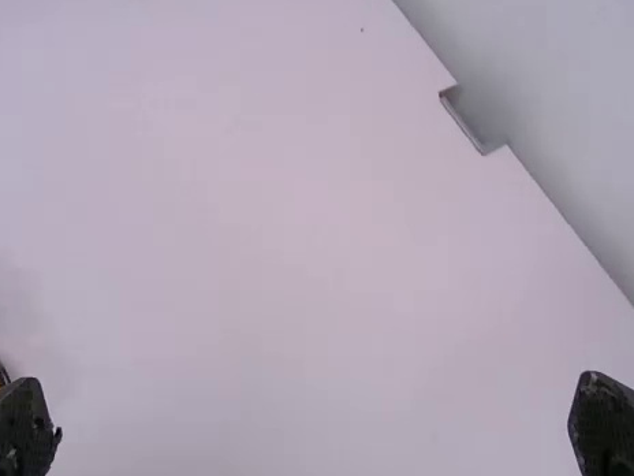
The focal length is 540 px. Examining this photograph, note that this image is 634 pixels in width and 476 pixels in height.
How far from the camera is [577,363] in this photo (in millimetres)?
383

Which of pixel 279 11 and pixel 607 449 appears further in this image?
pixel 279 11

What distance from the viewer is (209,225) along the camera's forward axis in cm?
32.8

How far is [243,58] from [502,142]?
22.4cm

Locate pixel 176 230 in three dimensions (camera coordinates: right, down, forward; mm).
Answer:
(-84, -5, 320)

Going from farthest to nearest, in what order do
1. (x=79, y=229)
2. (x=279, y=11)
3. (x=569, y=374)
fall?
(x=279, y=11) > (x=569, y=374) > (x=79, y=229)

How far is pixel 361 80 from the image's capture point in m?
0.42

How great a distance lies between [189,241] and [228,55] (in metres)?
0.15

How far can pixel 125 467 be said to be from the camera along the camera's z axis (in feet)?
0.87

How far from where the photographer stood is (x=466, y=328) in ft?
1.19

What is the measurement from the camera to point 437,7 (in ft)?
1.54

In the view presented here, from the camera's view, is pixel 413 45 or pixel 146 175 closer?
pixel 146 175

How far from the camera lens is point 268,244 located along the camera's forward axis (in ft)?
1.10

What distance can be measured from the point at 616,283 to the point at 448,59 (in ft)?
0.79

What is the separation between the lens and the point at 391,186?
38.8 cm

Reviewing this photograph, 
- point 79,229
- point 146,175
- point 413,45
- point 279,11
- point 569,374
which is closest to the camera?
point 79,229

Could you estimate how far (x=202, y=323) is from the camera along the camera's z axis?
30.4cm

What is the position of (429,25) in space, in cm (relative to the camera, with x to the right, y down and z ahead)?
(10.3, -19.5, 48.2)

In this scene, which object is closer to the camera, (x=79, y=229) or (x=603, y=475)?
(x=603, y=475)

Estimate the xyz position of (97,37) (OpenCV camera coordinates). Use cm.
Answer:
(-14.9, -13.6, 35.2)

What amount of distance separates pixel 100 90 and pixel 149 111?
3.3 cm

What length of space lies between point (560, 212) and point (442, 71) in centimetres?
15.6

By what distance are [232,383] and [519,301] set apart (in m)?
0.21
